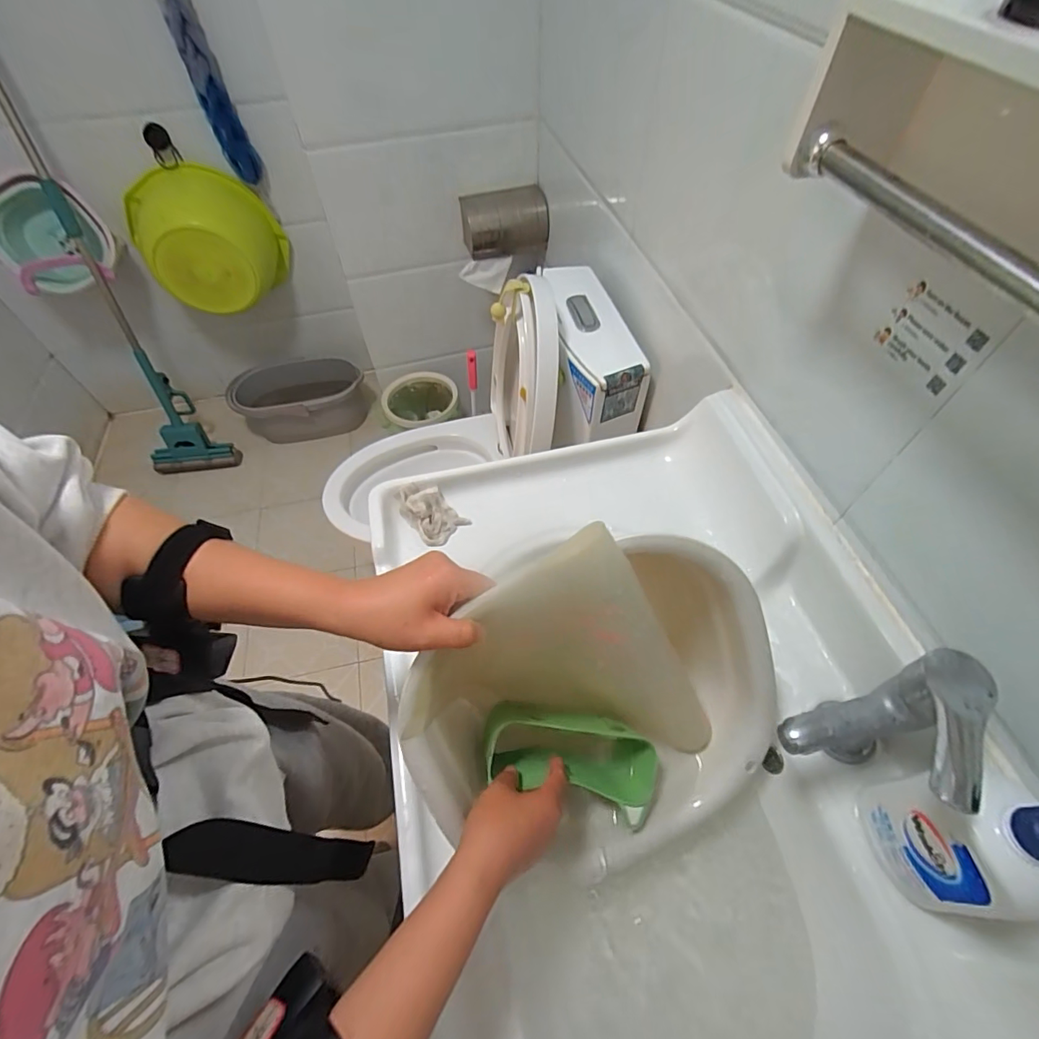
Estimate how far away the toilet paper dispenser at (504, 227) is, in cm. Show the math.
Opposite edges: (462, 229), (549, 215)
Actual size ≈ 23.2 cm
Apparent size = √((549 - 462)² + (229 - 215)²) = 88 px
Focal length ≈ 490 px
Depth = focal length × actual size / apparent size = 490 × 23.2 / 88 = 129.2 cm
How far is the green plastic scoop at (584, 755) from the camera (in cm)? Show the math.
Opposite edges: (484, 728), (658, 788)
Actual size ≈ 17.4 cm
Apparent size = √((658 - 484)² + (788 - 728)²) = 184 px
Depth = focal length × actual size / apparent size = 490 × 17.4 / 184 = 46.3 cm
